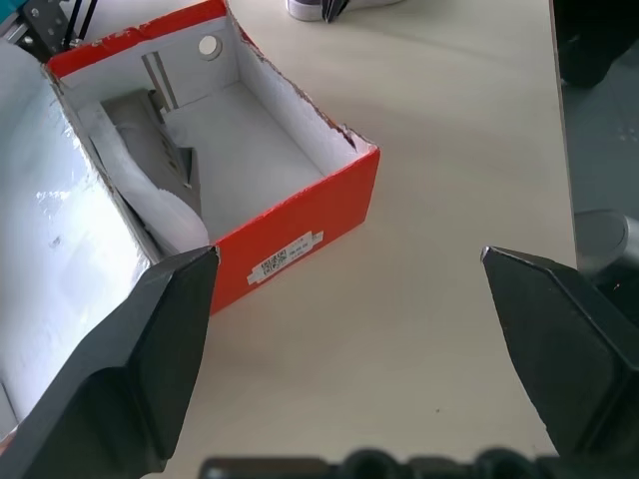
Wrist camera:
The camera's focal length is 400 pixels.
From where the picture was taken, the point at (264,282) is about 11.0 inches away.
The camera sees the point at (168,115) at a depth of 13.7 inches.
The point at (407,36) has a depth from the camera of 16.0 inches.
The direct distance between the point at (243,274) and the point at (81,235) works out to 3.7 inches.
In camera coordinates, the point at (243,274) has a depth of 9.7 inches.
